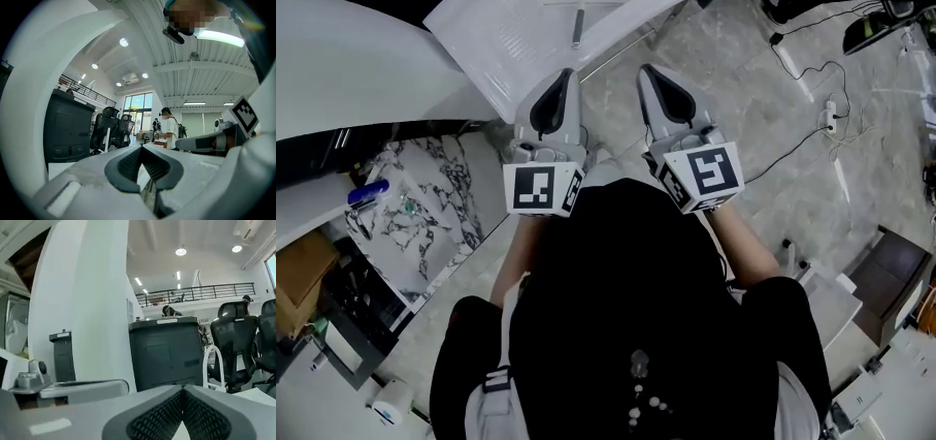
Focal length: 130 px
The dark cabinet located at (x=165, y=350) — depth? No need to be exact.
Approx. 0.8 meters.
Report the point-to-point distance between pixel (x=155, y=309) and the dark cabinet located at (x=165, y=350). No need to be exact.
Approx. 4.6 meters.
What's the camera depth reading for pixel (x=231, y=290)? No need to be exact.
Approx. 4.9 meters.
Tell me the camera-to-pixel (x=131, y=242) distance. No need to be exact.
Approx. 5.5 meters.
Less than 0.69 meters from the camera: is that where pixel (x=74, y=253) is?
No.
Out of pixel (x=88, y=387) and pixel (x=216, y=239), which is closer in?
Pixel (x=88, y=387).
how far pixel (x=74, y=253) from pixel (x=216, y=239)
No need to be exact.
Approx. 6.2 meters.
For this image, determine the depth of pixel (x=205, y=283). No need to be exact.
Approx. 5.4 meters.
